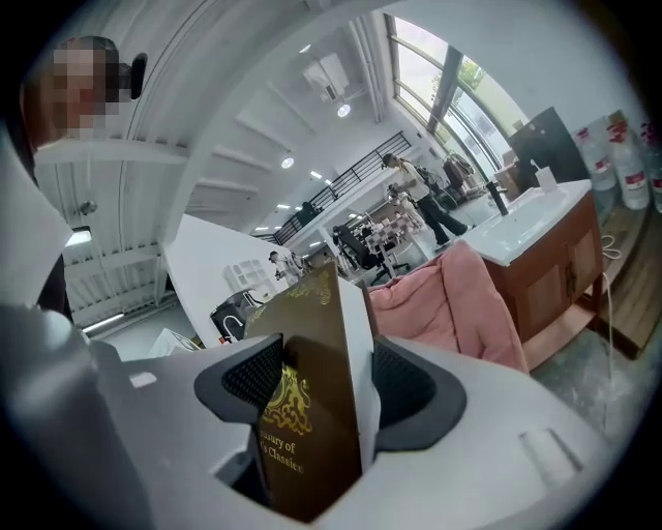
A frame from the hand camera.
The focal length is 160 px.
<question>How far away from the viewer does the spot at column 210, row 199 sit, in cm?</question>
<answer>559.0 cm</answer>
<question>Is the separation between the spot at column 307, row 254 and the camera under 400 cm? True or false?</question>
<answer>false</answer>
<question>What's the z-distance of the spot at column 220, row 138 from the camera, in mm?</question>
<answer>1125 mm</answer>
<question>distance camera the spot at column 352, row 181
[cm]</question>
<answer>621.2 cm</answer>
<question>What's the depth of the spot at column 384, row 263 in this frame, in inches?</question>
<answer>94.3 in</answer>
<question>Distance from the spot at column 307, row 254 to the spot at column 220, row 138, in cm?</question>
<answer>695.7 cm</answer>
